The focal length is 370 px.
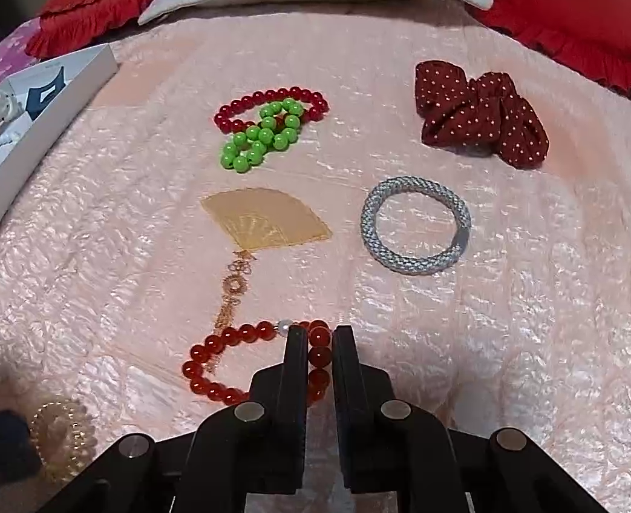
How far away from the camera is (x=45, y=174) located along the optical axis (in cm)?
23.7

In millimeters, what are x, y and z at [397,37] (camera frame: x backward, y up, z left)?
(-311, 212, -81)

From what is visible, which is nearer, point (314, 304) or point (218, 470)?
point (218, 470)

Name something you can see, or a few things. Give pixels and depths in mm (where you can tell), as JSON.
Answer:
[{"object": "dark red polka-dot scrunchie", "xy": [479, 119], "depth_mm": 198}, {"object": "silver woven bangle", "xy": [417, 225]}, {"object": "green bead bracelet", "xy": [261, 133]}, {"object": "red pillows", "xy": [604, 43]}, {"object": "chain", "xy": [264, 225]}, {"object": "pink quilted bed", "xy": [579, 297], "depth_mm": 153}]

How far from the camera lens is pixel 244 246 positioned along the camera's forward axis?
0.606 feet

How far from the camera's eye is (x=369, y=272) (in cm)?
17.2

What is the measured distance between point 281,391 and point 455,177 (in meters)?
0.165

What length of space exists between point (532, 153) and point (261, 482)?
0.222m

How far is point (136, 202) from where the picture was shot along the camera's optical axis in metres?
0.208

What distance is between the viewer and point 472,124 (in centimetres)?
19.9

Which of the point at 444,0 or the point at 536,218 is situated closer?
the point at 536,218

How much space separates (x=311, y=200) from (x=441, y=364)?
0.353ft

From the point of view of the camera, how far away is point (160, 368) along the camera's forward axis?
5.92 inches

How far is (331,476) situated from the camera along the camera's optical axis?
0.123 m

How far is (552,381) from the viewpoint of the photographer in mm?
133

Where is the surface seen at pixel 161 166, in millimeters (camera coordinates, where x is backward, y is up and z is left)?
(-226, 58, 101)

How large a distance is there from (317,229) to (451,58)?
0.226 meters

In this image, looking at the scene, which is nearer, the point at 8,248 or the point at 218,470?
the point at 218,470
